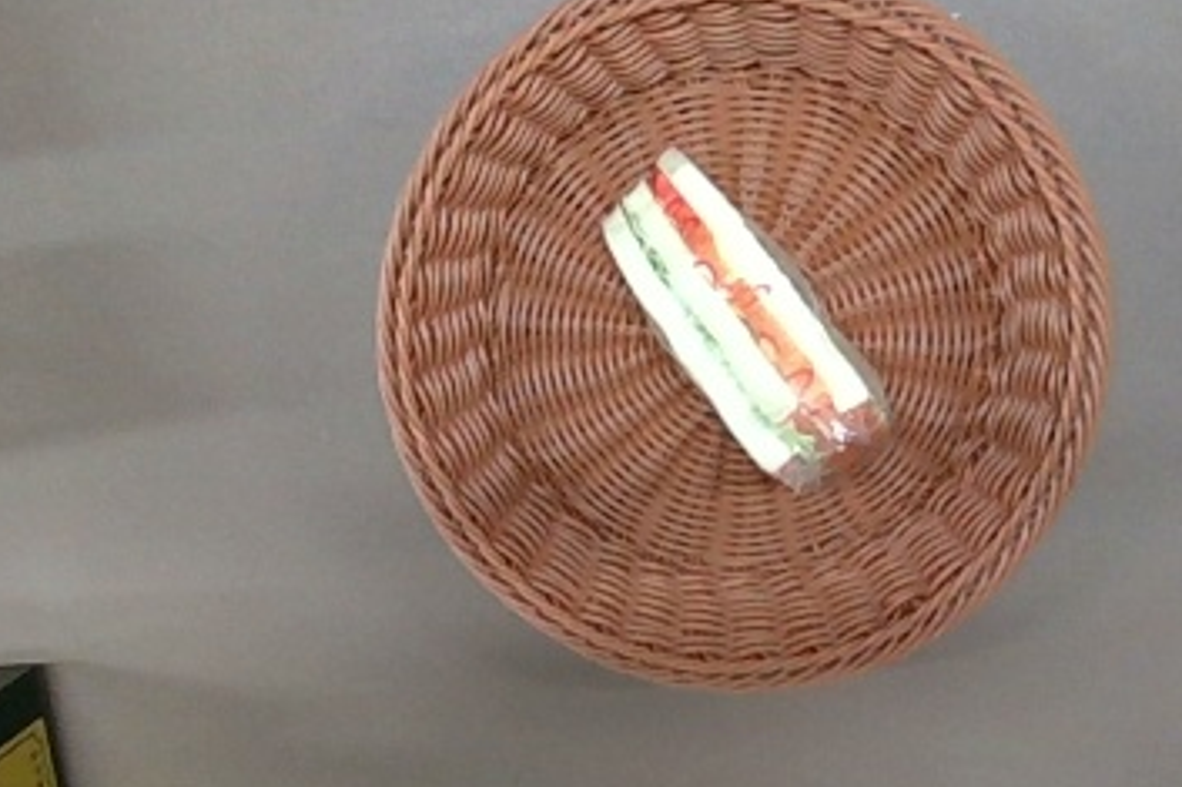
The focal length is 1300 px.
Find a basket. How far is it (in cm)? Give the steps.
Pixel: (875, 138)
Edge pixels: (380, 323), (1106, 323)
Size in the image = 1106 - 380 = 726 px
True size: about 28.9 cm
Depth = focal length * true size / size in the image = 1300 * 28.9 / 726 = 51.7 cm
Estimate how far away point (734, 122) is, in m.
0.543
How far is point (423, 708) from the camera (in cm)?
61.9
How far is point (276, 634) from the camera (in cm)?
61.4
